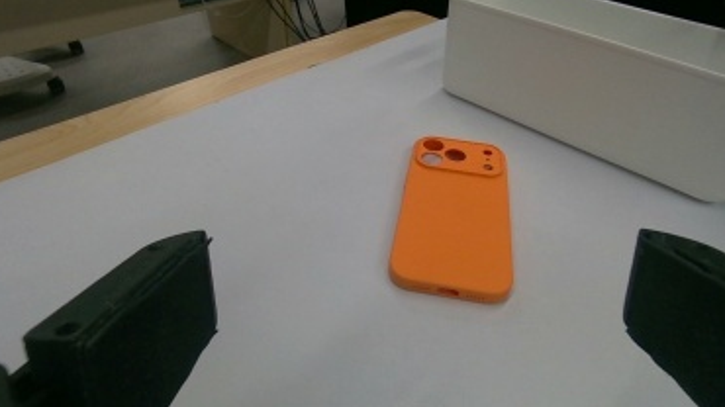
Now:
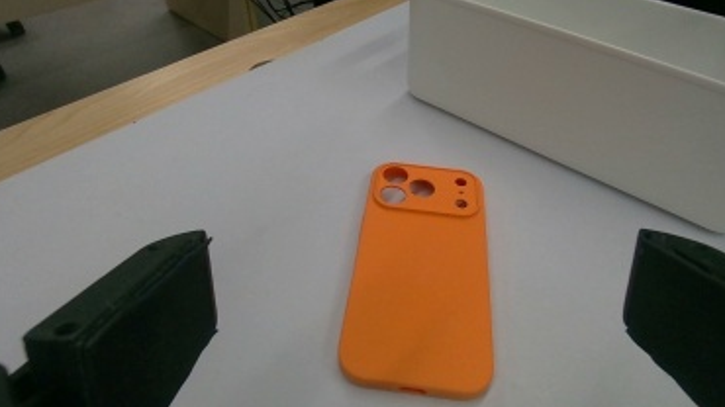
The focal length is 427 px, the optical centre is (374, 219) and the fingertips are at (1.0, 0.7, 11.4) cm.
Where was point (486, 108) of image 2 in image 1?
[511, 99]
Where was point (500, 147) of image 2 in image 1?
[521, 132]
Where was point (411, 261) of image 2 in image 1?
[447, 204]
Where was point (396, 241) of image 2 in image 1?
[435, 190]
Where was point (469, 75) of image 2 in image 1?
[496, 70]
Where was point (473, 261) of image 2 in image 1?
[497, 207]
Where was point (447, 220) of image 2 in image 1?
[476, 177]
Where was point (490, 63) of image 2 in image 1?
[515, 59]
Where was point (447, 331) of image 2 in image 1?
[476, 252]
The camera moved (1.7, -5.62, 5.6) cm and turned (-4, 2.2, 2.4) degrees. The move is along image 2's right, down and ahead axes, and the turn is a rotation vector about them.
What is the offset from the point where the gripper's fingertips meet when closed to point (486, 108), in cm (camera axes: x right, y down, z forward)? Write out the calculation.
Match in image 1: (511, 99)
Lens distortion: small
Corrected for the turn = (511, 99) rotated by (4, -2.2, -2.4) degrees = (490, 62)
Disparity in y = 62 − 108 = -46 px
Pixels from centre = 62 − 219 = -157 px
Depth = (focal length × move down − pixels from centre × move ahead) ÷ disparity = (427 × (-5.62) − (-157) × 5.6) ÷ (-46) = (-2399.74 − (-879.2)) ÷ (-46) = -1520.54 ÷ (-46) = 33.1 cm
Right of the camera = (x − centre x) × depth ÷ focal length = (486 − 374) × 33.1 ÷ 427 = 8.7 cm
Down from the camera = (y − centre y) × depth ÷ focal length = (108 − 219) × 33.1 ÷ 427 = -8.6 cm
Offset = (right, down, depth) − fingertips = (8.7, -8.6, 33.1) − (1.0, 0.7, 11.4) = (7.7, -9.3, 21.7) cm
If I closed now, would that point be between the fingertips? no
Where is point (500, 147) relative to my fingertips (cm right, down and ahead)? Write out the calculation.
Match in image 1: (521, 132)
Lens distortion: small
Corrected for the turn = (521, 132) rotated by (4, -2.2, -2.4) degrees = (501, 96)
Disparity in y = 96 − 147 = -51 px
Pixels from centre = 96 − 219 = -123 px
Depth = (focal length × move down − pixels from centre × move ahead) ÷ disparity = (427 × (-5.62) − (-123) × 5.6) ÷ (-51) = (-2399.74 − (-688.8)) ÷ (-51) = -1710.94 ÷ (-51) = 33.5 cm
Right of the camera = (x − centre x) × depth ÷ focal length = (500 − 374) × 33.5 ÷ 427 = 9.9 cm
Down from the camera = (y − centre y) × depth ÷ focal length = (147 − 219) × 33.5 ÷ 427 = -5.6 cm
Offset = (right, down, depth) − fingertips = (9.9, -5.6, 33.5) − (1.0, 0.7, 11.4) = (8.9, -6.3, 22.1) cm
If I closed now, would that point be between the fingertips? no
